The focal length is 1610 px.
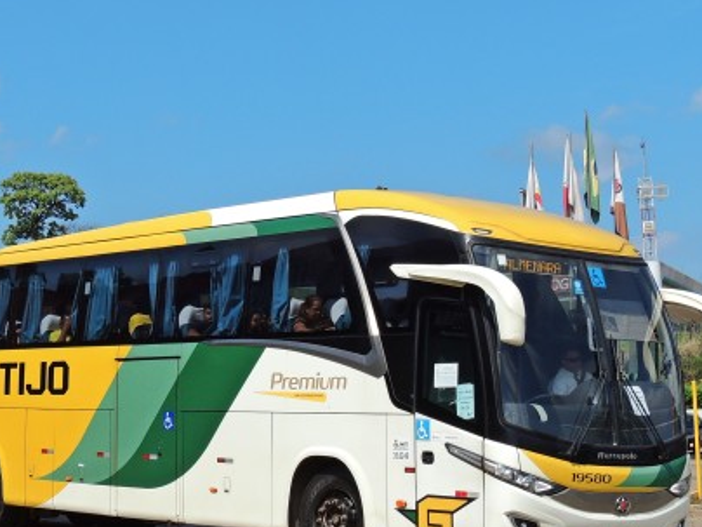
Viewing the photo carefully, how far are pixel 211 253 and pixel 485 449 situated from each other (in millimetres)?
4471

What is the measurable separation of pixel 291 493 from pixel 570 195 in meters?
44.1

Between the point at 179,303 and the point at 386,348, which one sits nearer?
the point at 386,348

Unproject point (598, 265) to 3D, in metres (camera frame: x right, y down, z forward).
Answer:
(2.22, 0.02, 14.54)

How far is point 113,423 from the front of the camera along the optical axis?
58.3 feet

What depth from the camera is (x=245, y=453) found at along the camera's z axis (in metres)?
16.0

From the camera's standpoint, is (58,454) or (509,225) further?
(58,454)

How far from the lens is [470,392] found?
13.6 metres

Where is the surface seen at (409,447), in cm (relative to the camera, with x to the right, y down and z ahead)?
(51, 161, 1412)

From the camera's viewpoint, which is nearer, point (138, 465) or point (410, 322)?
point (410, 322)

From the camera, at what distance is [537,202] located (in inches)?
2390

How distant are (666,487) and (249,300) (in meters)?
4.57

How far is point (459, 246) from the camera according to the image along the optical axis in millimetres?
13894

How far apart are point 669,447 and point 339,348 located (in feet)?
10.2

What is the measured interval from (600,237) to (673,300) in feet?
5.32

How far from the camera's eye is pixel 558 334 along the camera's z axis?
13.7 metres

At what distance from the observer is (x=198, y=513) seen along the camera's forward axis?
1646 centimetres

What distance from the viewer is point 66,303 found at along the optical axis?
1876cm

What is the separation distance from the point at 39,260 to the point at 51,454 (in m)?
2.36

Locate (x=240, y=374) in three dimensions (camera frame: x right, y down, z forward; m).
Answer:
(-1.11, 1.11, 16.10)

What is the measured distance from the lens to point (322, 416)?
15128mm
